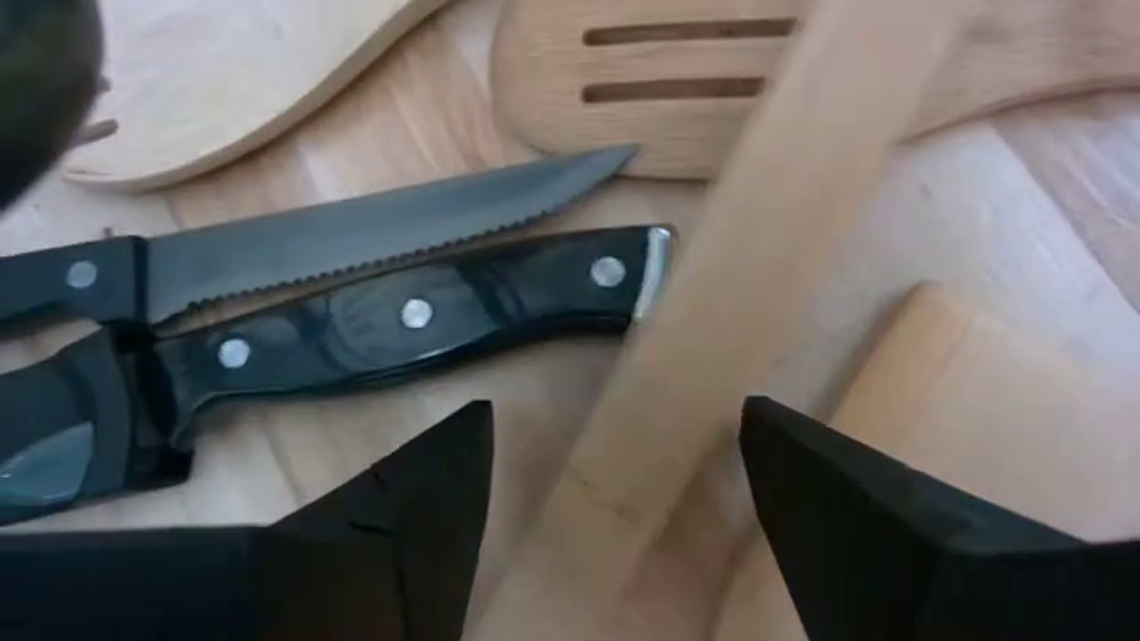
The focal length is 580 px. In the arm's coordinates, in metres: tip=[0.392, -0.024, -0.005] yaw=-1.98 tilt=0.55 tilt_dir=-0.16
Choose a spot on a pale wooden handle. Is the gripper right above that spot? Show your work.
Pale wooden handle: at (677, 357)
Spot straight below the gripper: (627, 426)
Error right in the image ≈ 0.010 m
Error up in the image ≈ 0.013 m
Image right, in the arm's axes = (cos(yaw), sin(yaw)) = (cos(-1.98), sin(-1.98)) = (-0.398, -0.917)
Image up, in the arm's axes = (-sin(yaw), cos(yaw)) = (0.917, -0.398)
Move = error right · image right + error up · image up = 0.010 · (-0.398, -0.917) + 0.013 · (0.917, -0.398) = (0.008, -0.014) m
Goal = tip + move = (0.392, -0.024) + (0.008, -0.014) = (0.400, -0.038) m
Length of the move = √(0.008² + (-0.014)²) = 0.016 m
Lined up (within 0.02 m)? 0.016 < 0.02, so yes
